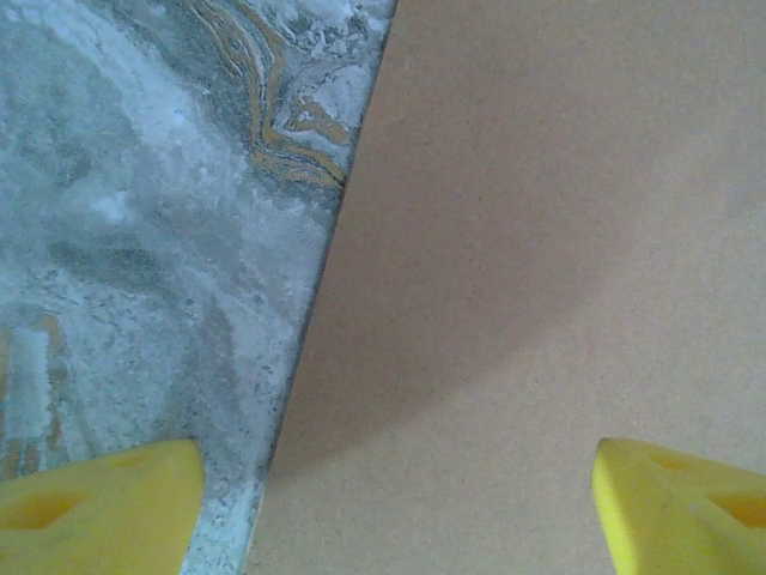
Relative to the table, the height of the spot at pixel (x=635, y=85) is zero millimetres.
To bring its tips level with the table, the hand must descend eighteen millimetres.
